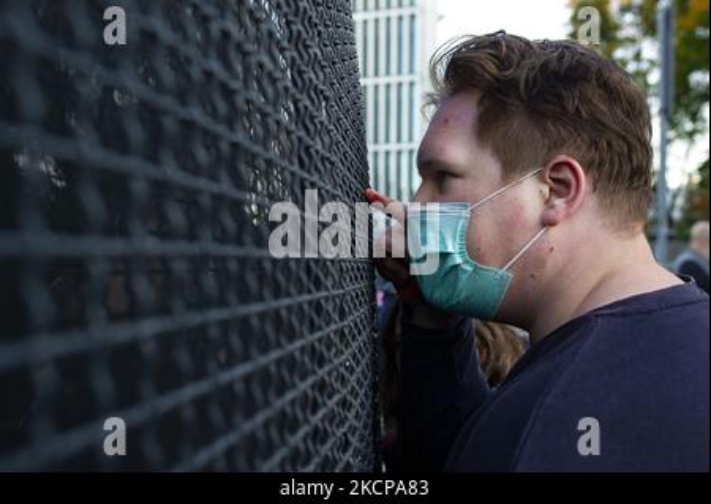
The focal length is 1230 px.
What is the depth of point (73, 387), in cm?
60.4
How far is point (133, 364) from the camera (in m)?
0.626
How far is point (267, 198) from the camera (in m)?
0.756
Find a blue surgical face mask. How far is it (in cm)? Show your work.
Pixel: (455, 261)
Edges: (428, 204), (487, 319)
Apparent size = √((487 − 428)² + (319 − 204)²) = 129 px
Physical size ≈ 11.5 cm
Distance from the camera = focal length × physical size / apparent size = 1230 × 11.5 / 129 = 109.7 cm
